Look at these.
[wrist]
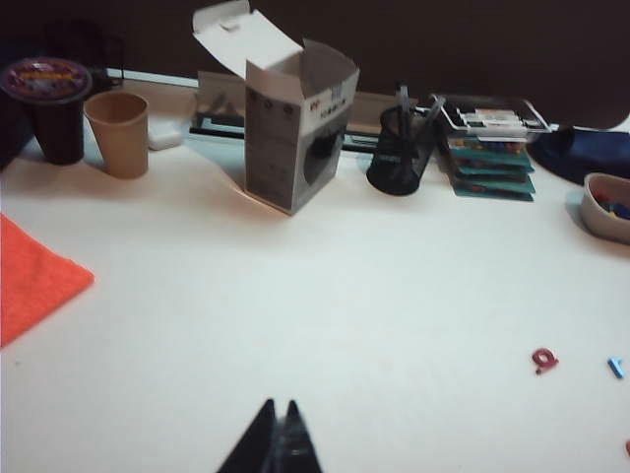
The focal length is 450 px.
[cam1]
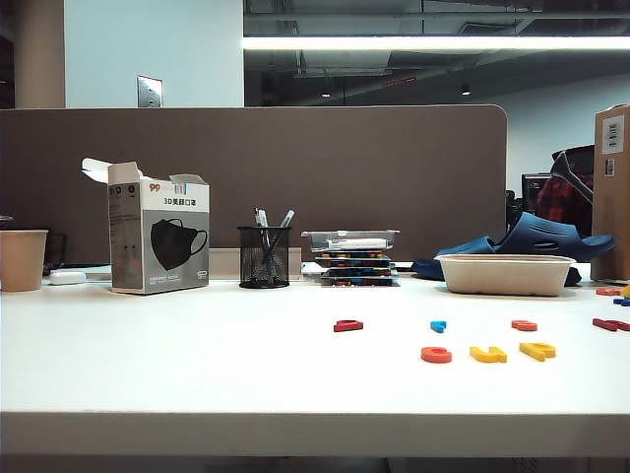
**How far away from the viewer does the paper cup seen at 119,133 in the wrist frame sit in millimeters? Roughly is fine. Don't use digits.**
Five hundred forty-three millimetres.

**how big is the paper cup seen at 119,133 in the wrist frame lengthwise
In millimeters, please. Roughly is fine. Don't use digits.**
One hundred eleven millimetres.

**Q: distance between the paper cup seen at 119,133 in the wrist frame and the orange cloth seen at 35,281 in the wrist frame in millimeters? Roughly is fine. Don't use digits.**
One hundred ninety-five millimetres.

